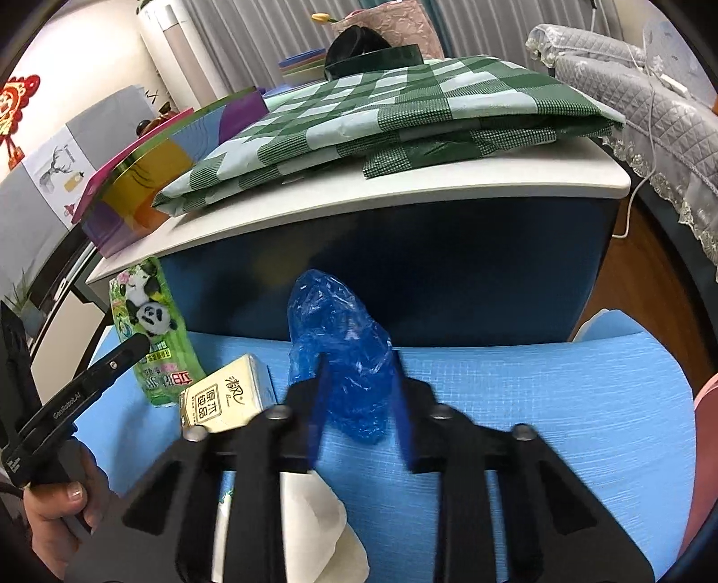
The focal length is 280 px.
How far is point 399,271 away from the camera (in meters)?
0.11

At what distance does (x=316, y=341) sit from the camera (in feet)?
0.36

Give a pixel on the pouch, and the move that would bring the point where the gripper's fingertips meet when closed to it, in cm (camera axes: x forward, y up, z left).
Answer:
[153,341], offset (3.6, 0.1, 15.8)

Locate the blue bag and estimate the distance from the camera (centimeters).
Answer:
(341, 350), 10.4 centimeters

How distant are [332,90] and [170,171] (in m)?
0.19

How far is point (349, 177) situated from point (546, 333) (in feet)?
0.41

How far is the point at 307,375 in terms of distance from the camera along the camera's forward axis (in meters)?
0.11

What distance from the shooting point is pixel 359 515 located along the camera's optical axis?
0.10 m

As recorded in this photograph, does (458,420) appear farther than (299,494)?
No

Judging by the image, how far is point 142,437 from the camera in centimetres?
17.1

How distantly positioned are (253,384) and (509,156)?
6.59 inches

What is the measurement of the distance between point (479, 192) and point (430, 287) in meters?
0.05

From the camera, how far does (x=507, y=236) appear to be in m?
0.09

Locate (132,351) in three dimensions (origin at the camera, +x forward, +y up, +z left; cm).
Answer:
(14.5, -4.1, 16.2)

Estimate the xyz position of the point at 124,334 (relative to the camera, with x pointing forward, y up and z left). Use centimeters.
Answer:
(16.3, -3.2, 19.2)

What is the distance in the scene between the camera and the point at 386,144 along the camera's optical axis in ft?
0.30

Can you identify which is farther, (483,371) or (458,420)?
(483,371)

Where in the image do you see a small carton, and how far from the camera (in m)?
[225, 399], 0.142 m

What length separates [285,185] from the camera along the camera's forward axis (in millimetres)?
118

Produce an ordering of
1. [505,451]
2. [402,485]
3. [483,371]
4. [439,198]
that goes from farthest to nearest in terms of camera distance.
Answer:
[483,371]
[402,485]
[439,198]
[505,451]
